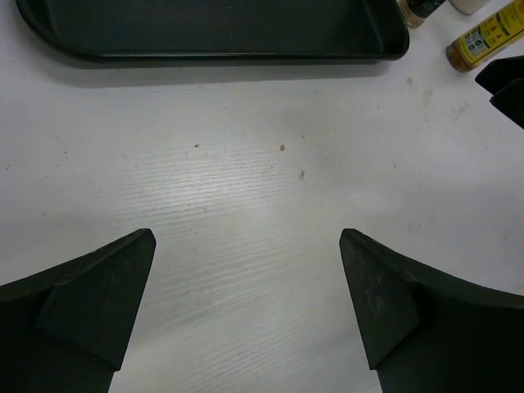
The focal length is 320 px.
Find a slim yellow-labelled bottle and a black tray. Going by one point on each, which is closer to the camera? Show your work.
Slim yellow-labelled bottle: pixel (503, 28), depth ≈ 35.6 cm
Black tray: pixel (317, 30), depth ≈ 30.9 cm
Compare the depths: 30.9 < 35.6
Answer: black tray
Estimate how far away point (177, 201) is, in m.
0.21
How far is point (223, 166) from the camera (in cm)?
23.3
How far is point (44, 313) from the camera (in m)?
0.08
